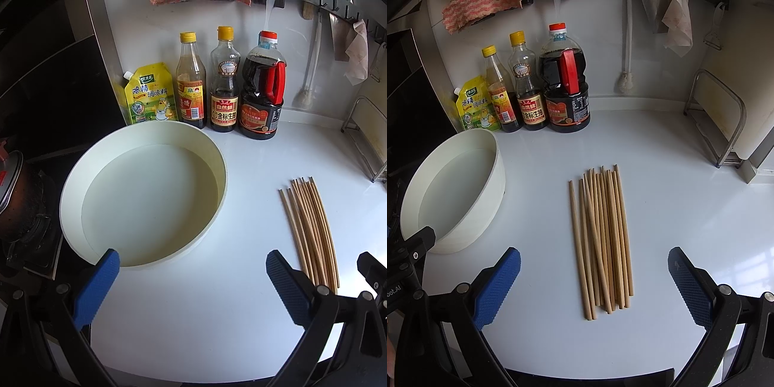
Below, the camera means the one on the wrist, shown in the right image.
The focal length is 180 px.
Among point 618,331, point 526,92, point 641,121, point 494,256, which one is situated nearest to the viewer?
point 618,331

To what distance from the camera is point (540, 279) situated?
25.1 cm

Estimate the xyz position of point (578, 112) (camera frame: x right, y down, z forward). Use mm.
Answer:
(-7, -183, 383)

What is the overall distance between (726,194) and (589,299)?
336mm

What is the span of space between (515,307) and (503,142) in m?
0.388

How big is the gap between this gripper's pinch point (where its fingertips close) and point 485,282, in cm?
8.0

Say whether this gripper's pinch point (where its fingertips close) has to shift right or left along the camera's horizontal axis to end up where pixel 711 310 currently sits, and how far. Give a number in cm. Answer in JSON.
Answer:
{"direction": "right", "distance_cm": 4.4}

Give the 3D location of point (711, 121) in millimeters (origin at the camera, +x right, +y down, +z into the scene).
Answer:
(364, -213, 392)

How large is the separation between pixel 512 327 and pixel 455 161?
40.2 centimetres

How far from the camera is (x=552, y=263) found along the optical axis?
0.865 ft

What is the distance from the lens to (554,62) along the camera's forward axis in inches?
11.30

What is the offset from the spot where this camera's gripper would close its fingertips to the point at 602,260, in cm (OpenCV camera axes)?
(2.1, 5.5, 12.6)

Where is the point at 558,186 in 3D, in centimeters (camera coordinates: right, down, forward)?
(-4.0, -1.3, 34.1)

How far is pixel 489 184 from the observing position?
0.858 feet

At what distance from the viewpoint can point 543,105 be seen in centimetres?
40.0

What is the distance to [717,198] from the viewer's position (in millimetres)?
292

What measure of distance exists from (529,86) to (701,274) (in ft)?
1.433

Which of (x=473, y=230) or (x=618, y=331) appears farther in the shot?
(x=473, y=230)

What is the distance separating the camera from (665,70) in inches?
14.11

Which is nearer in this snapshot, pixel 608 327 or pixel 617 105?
pixel 608 327

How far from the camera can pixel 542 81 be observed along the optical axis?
1.187 feet

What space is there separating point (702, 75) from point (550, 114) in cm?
39.9

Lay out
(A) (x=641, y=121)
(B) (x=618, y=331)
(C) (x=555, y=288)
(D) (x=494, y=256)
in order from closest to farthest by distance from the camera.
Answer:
(B) (x=618, y=331)
(C) (x=555, y=288)
(D) (x=494, y=256)
(A) (x=641, y=121)

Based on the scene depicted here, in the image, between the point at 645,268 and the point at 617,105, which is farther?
the point at 617,105

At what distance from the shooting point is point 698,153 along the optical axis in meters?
0.359

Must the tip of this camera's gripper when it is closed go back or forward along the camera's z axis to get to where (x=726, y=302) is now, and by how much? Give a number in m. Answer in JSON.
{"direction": "back", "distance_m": 0.079}

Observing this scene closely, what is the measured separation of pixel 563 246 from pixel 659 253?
0.496 feet
